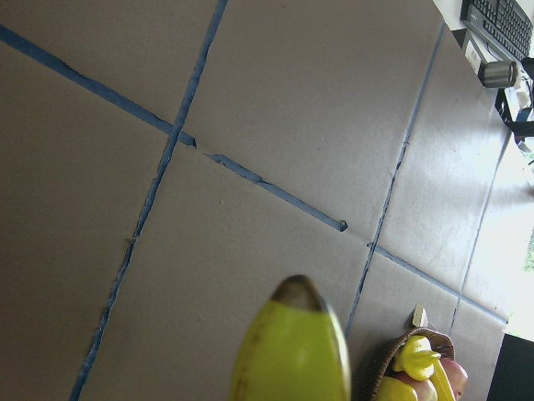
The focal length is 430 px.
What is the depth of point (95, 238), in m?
0.363
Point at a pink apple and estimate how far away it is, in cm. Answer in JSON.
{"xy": [457, 375], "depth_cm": 76.9}
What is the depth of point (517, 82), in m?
0.938
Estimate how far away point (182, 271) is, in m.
0.429
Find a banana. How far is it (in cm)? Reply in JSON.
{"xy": [289, 392], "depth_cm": 19.3}
